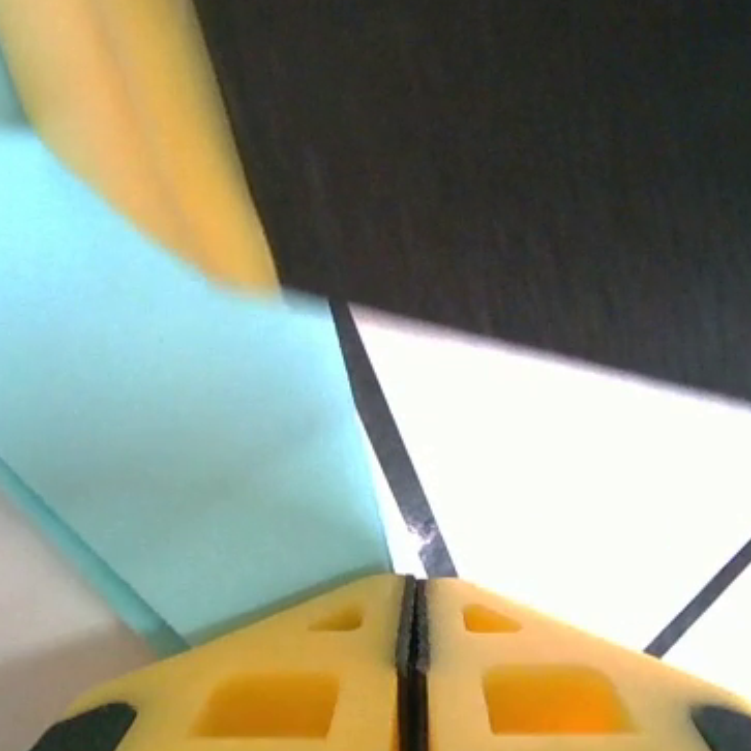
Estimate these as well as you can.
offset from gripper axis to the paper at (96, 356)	3.0 centimetres to the left, 3.6 centimetres up
